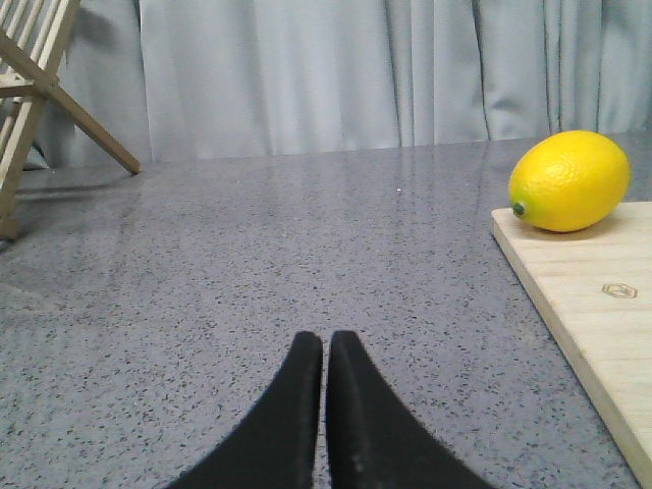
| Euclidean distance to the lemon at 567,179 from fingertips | 26.5 cm |
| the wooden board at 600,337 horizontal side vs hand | Right |
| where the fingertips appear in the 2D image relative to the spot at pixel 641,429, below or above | Above |
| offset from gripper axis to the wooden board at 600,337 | Right 13.2 cm, then down 6.3 cm |
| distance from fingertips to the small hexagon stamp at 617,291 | 22.6 cm |
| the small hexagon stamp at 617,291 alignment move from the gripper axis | Right 16.1 cm, then down 6.0 cm |
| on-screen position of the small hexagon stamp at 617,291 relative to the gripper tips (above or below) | Above |
